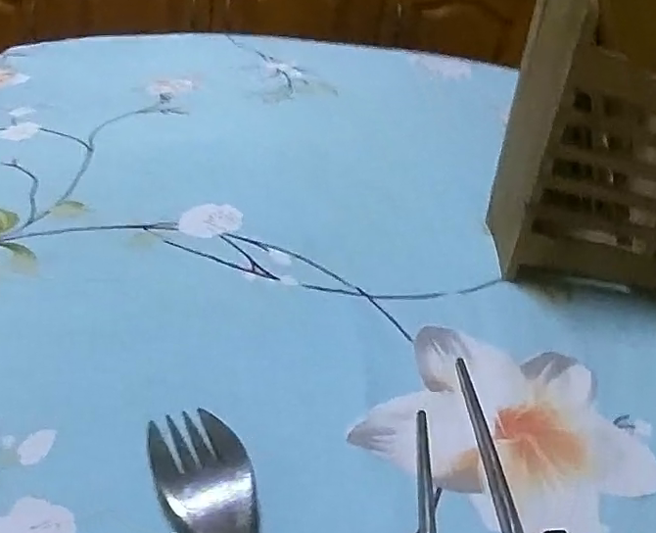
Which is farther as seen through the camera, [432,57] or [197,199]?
[432,57]

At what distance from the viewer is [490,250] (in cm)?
29.2

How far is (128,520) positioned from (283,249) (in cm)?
14.3

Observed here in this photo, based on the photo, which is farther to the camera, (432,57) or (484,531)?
(432,57)

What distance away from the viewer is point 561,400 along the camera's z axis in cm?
21.5

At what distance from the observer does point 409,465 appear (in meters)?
0.184

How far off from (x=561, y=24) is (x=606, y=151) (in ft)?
0.190

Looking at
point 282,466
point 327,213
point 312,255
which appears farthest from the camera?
point 327,213

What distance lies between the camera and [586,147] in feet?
0.772

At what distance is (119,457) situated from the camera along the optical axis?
0.569ft

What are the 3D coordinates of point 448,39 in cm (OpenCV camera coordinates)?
(25.4, -51.1, 125.7)

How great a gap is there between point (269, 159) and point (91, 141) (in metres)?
0.112

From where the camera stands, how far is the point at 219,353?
0.705 feet

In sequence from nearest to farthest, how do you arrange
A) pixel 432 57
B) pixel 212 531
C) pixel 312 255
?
1. pixel 212 531
2. pixel 312 255
3. pixel 432 57

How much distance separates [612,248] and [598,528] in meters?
0.141

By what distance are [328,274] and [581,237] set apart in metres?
0.117

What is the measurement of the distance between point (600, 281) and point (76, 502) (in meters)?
0.252

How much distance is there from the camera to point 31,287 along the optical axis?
9.20 inches

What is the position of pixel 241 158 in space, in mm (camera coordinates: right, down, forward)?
(-49, -62, 339)

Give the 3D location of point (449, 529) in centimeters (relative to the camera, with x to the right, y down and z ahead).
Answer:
(3.6, 7.8, 16.6)

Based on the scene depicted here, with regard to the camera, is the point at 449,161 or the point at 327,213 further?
the point at 449,161

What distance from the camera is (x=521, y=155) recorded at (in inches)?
10.66

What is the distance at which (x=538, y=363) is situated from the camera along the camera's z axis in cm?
23.1
